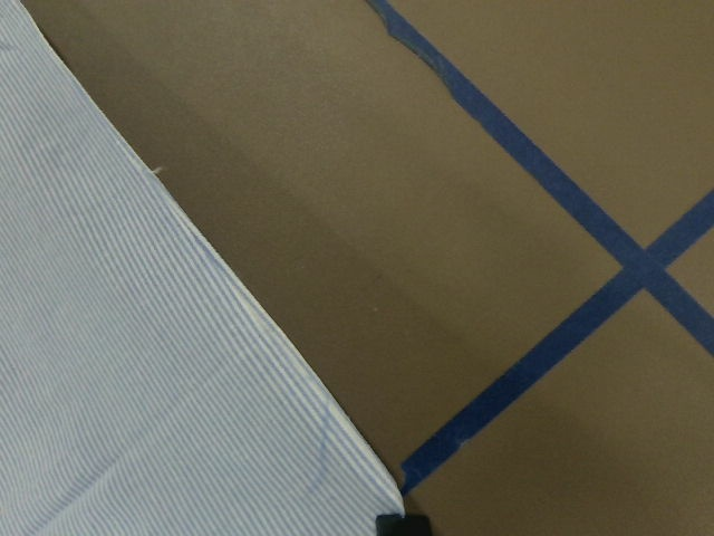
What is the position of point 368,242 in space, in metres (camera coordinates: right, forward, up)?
(0.004, 0.213, 0.010)

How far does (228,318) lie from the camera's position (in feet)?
0.700

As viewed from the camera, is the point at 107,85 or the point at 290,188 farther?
the point at 107,85

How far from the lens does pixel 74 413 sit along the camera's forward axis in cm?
21.7

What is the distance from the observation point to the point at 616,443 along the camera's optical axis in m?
0.187

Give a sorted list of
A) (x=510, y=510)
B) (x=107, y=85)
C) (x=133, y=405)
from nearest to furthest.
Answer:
1. (x=510, y=510)
2. (x=133, y=405)
3. (x=107, y=85)

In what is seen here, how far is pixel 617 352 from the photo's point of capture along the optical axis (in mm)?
192

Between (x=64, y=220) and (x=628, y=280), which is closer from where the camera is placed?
(x=628, y=280)

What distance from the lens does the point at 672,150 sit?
199 millimetres

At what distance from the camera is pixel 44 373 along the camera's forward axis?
0.223 metres

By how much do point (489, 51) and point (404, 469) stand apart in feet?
0.566

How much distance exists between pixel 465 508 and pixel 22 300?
0.682 feet

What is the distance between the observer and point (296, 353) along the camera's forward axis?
209 millimetres

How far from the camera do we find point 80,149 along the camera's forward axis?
0.781ft

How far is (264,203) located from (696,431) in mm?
187

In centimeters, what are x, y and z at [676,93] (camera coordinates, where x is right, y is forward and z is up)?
(12.5, 20.2, 6.8)

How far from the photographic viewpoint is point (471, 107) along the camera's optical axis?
0.214 meters

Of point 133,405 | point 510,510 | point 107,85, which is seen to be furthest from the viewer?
point 107,85

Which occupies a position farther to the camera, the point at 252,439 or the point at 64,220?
the point at 64,220

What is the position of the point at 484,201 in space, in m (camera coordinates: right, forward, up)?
(0.051, 0.208, 0.026)

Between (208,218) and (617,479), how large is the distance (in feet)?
0.626

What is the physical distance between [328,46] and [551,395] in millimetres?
172
